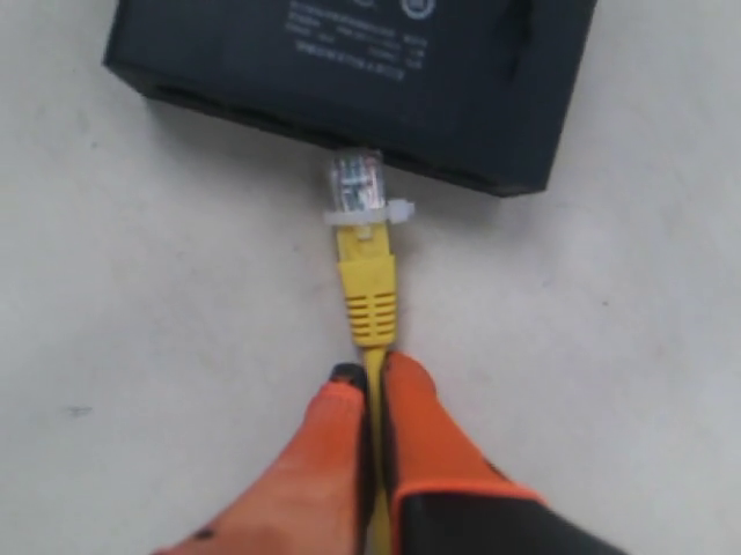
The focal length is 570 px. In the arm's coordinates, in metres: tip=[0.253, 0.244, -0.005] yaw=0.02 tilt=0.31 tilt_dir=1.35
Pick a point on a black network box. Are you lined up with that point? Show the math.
Black network box: pixel (456, 87)
Spot straight below the gripper: (373, 405)
Gap right in the picture ≈ 0.011 m
Gap up in the picture ≈ 0.065 m
Picture right, in the arm's axes = (cos(yaw), sin(yaw)) = (cos(0.02), sin(0.02)) = (1.000, 0.020)
Picture up, in the arm's axes = (-sin(yaw), cos(yaw)) = (-0.020, 1.000)
Move = gap right * picture right + gap up * picture up = 0.011 * (1.000, 0.020) + 0.065 * (-0.020, 1.000) = (0.010, 0.065) m
Target = tip + move = (0.253, 0.244) + (0.010, 0.065) = (0.263, 0.309) m
Length of the move = sqrt(0.010^2 + 0.065^2) = 0.066 m
Lined up (within 0.02 m)? 0.066 >= 0.02, so no
